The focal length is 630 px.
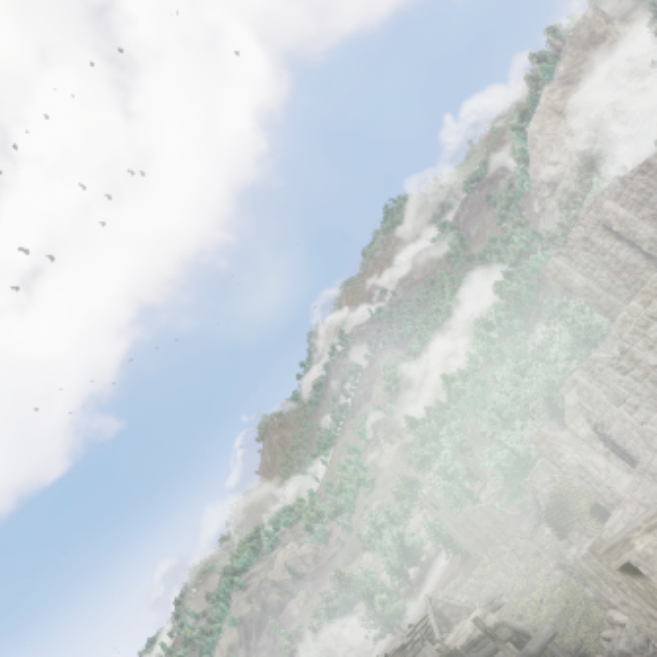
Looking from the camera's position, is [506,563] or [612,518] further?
[506,563]

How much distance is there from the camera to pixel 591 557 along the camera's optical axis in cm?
585

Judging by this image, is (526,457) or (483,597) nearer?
(483,597)

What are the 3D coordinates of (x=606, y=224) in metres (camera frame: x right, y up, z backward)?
(17.14, 6.41, -38.81)

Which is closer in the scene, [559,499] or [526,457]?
[559,499]

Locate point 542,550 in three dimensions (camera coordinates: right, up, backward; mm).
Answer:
(19405, -19981, -57393)

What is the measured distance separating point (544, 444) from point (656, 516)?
25.3m

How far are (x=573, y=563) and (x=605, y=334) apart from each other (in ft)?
259

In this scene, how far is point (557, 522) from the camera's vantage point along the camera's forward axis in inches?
1449

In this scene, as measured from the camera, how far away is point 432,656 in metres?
32.2

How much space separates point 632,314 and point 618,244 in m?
21.2

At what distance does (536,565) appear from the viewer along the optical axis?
2297 inches

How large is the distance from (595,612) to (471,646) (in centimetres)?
598

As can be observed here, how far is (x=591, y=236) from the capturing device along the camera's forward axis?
40.0 metres

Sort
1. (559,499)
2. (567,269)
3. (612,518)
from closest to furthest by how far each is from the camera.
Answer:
(612,518) < (559,499) < (567,269)

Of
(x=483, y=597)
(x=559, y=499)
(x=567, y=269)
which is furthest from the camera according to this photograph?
(x=483, y=597)

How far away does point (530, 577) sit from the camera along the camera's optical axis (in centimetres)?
5772

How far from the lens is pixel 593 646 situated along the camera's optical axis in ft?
86.7

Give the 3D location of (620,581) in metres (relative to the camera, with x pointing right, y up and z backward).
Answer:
(2.64, -2.27, -5.74)

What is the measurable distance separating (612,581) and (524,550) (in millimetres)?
69884

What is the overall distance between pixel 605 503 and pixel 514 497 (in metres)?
43.1

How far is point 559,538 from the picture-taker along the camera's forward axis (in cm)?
3720

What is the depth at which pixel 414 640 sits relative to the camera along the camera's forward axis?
51.8 metres
